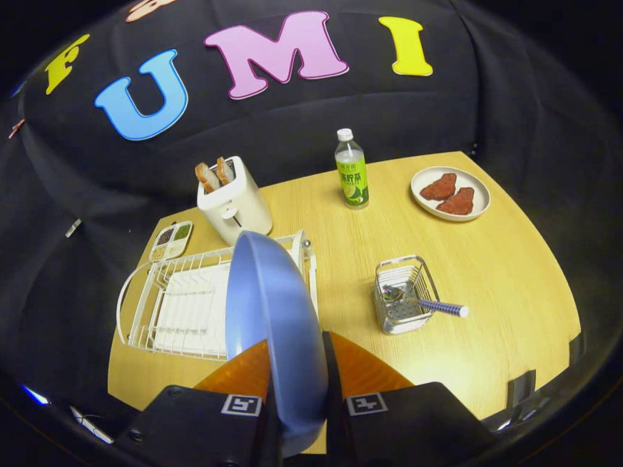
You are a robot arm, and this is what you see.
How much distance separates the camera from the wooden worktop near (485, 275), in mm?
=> 332
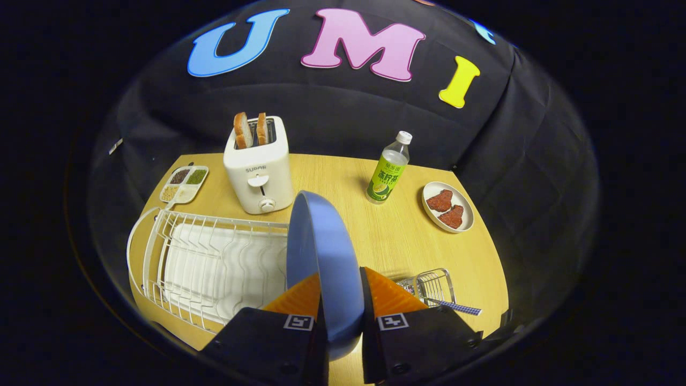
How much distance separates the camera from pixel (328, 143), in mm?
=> 578
